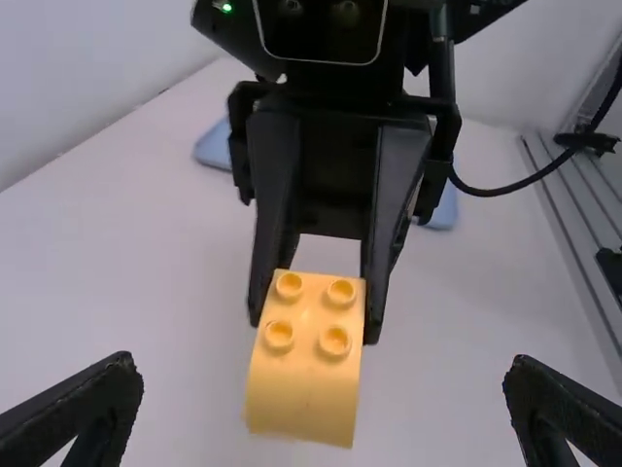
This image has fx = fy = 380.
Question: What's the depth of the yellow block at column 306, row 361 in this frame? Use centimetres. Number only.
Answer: 10.4

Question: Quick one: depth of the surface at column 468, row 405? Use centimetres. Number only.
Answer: 32.0

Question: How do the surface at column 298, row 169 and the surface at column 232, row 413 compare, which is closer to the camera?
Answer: surface at column 298, row 169

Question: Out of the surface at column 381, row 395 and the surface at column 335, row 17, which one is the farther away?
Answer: surface at column 381, row 395

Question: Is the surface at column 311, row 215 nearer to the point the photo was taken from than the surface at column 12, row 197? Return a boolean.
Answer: true

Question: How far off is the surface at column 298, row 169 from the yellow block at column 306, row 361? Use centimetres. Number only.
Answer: 8.2

